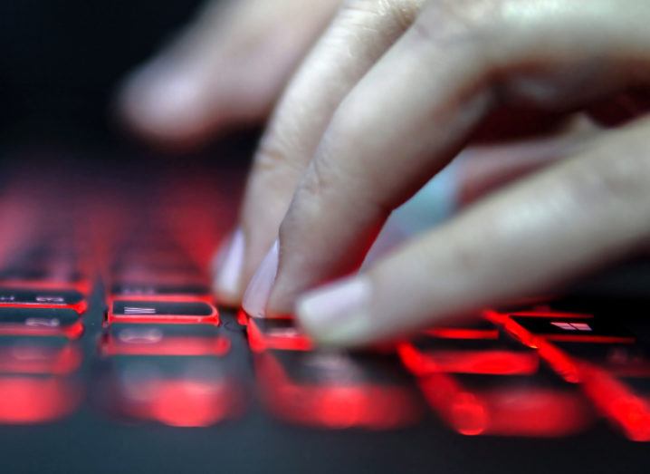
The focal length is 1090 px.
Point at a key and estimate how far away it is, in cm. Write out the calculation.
Location: (336, 390)
Endpoints: (256, 377), (421, 404)
Span in the image = √((421 − 256)² + (404 − 377)²) = 167 px
Physical span ≈ 1.6 cm
Distance = focal length × physical span ÷ span in the image = 1090 × 1.6 ÷ 167 = 10.4 cm
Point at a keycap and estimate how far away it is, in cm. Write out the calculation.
Location: (507, 405)
Endpoints: (424, 394), (592, 414)
Span in the image = √((592 − 424)² + (414 − 394)²) = 169 px
Physical span ≈ 1.6 cm
Distance = focal length × physical span ÷ span in the image = 1090 × 1.6 ÷ 169 = 10.3 cm
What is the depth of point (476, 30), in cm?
11.8
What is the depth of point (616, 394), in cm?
10.8
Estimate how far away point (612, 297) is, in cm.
14.2
